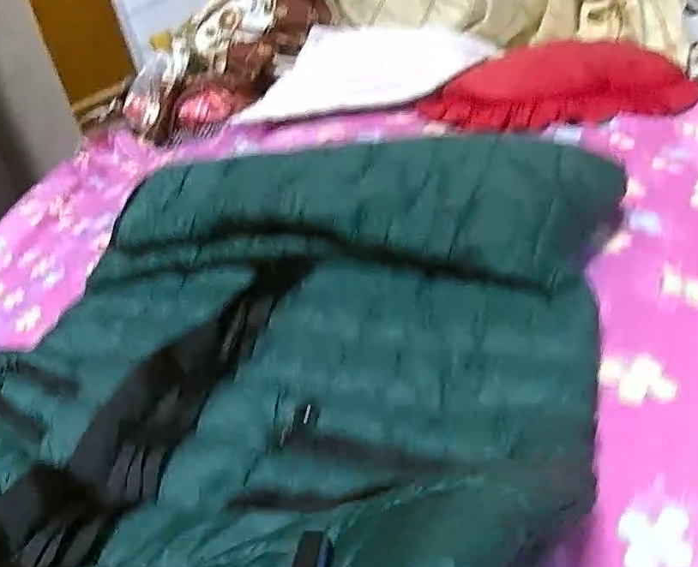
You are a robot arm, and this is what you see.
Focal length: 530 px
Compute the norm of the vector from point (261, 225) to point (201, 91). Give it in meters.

About 0.883 m

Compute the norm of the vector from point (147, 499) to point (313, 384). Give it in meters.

About 0.107 m

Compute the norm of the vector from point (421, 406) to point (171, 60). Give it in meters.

About 1.217 m

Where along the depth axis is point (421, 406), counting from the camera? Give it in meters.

About 0.251 m

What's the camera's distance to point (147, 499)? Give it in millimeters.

About 235 mm

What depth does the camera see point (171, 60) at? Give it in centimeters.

About 118.0 cm

